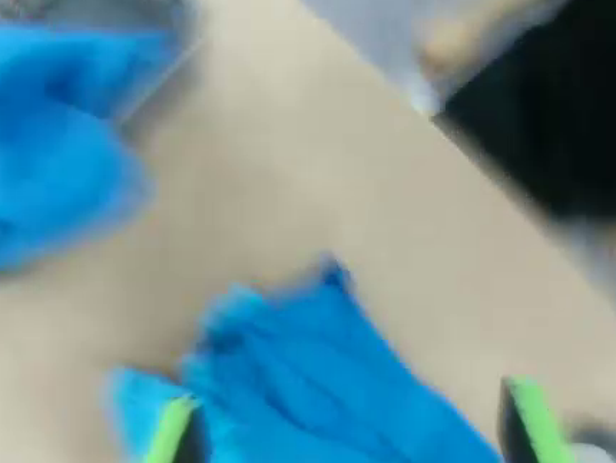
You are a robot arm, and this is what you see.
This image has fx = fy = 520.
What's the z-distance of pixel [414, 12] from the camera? 141.6 cm
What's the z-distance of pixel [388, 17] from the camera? 140.7 cm
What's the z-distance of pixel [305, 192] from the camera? 50.8 cm
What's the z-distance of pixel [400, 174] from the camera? 51.8 cm
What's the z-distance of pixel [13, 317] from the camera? 47.2 cm
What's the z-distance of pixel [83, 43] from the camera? 34.0 cm
